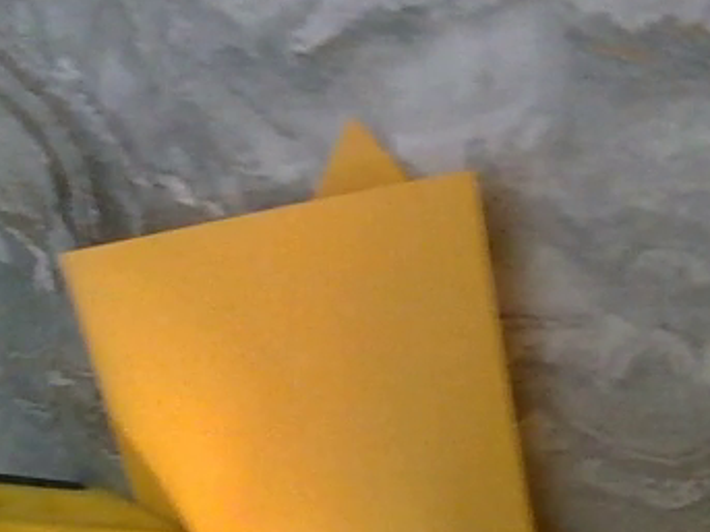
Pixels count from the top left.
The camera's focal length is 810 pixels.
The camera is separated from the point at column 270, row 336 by 0.115 m.
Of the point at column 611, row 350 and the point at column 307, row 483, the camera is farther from the point at column 307, row 483.
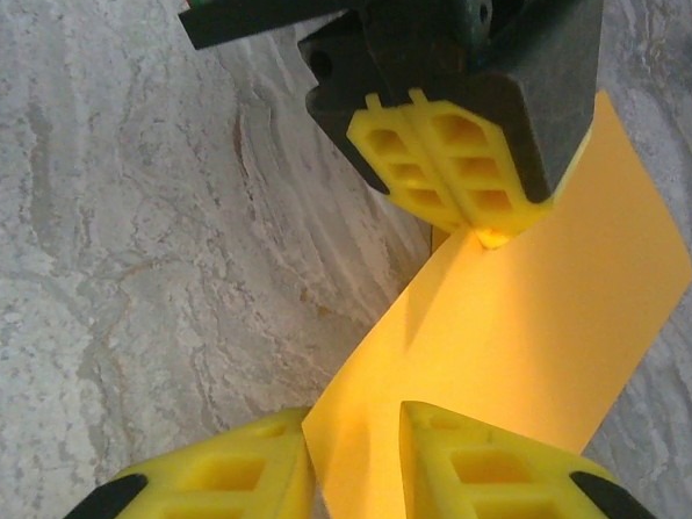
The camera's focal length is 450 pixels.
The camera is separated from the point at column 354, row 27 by 0.090 m.
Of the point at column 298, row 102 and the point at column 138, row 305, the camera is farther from the point at column 298, row 102.
